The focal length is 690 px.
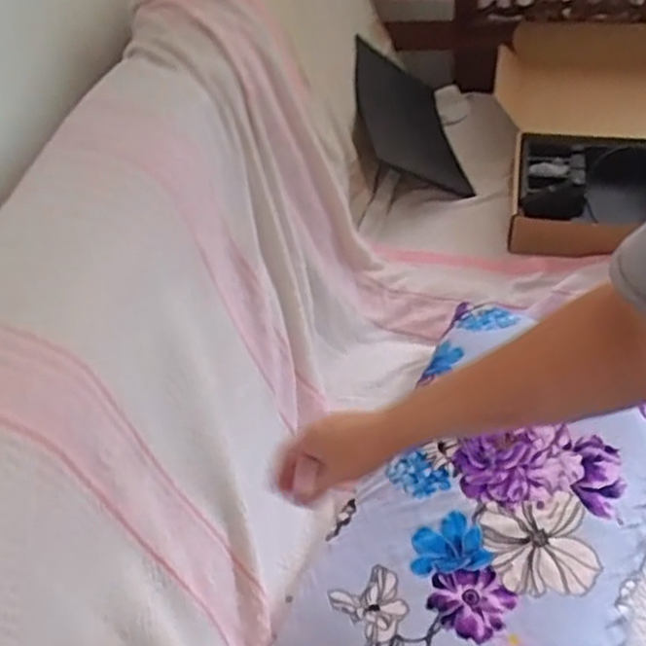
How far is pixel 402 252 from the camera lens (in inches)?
49.50

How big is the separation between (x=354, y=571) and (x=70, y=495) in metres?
0.368

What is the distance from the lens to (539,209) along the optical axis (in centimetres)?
120.8

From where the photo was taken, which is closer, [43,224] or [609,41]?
[43,224]

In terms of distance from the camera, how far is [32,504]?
0.546 metres

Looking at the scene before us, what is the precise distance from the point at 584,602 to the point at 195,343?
53.2 centimetres

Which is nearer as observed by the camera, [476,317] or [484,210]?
[476,317]

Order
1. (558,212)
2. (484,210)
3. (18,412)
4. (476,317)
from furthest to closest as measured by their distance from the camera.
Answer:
(484,210) → (558,212) → (476,317) → (18,412)

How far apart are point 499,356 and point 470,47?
1302 millimetres

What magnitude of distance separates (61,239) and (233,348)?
0.267 m

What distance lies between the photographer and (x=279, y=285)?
0.985m

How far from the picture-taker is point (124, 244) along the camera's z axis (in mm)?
724

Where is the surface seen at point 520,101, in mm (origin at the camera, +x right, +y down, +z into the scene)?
(392, -438, 1366)

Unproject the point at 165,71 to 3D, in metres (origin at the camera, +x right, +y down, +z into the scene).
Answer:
(-0.189, -0.303, 0.832)

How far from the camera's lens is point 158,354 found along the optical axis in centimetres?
79.0

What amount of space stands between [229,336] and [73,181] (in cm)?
26.9

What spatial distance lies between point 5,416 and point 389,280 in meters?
0.779

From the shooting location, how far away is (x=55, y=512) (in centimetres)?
56.2

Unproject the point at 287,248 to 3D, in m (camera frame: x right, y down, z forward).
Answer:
(-0.052, -0.108, 1.002)

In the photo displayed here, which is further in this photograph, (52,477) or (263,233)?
(263,233)

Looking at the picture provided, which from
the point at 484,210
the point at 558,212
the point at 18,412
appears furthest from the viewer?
the point at 484,210

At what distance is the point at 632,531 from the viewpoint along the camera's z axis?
83.2 cm

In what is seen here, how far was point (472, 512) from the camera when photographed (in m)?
0.837
